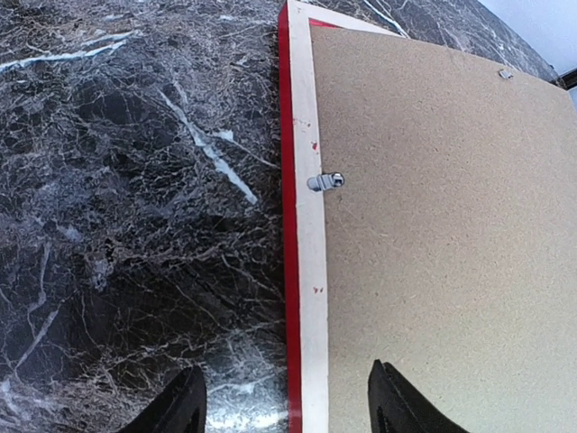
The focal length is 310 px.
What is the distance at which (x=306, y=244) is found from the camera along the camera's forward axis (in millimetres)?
150

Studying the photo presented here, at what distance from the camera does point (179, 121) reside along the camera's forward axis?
16.0 centimetres

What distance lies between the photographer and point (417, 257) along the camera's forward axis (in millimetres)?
163

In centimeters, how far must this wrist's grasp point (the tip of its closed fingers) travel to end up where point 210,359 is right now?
6.7

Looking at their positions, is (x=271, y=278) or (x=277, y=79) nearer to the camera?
(x=271, y=278)

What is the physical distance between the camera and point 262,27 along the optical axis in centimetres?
19.0

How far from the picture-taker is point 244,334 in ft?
0.501

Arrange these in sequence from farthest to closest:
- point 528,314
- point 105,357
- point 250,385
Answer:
point 528,314
point 250,385
point 105,357

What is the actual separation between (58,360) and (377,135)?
217 millimetres

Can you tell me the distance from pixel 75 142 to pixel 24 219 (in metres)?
0.050

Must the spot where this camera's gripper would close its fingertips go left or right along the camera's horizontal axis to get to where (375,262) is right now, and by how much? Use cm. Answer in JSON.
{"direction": "right", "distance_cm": 4.8}

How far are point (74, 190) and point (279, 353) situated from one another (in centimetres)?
13.9

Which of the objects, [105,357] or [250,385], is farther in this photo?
[250,385]

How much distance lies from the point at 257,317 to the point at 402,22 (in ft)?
0.963

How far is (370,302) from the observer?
0.153 m

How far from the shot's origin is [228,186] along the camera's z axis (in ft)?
0.536

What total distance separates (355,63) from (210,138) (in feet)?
0.351

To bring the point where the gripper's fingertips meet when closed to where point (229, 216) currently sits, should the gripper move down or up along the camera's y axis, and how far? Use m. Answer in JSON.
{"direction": "up", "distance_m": 0.055}

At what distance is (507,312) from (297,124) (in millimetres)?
188

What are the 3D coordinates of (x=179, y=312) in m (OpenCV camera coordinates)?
(-0.050, 0.047, 0.144)

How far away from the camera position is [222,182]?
0.533 ft

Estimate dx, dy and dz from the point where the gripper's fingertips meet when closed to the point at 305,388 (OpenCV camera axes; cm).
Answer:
(1.0, 3.1, 4.6)

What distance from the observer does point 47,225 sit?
12.7 cm

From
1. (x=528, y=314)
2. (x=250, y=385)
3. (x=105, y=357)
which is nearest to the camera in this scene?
(x=105, y=357)

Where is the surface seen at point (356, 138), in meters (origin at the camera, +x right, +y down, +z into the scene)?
(0.044, -0.046, 0.171)

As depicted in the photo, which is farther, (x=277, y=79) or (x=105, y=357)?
(x=277, y=79)

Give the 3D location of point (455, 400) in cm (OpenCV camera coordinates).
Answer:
(11.0, 11.5, 14.9)
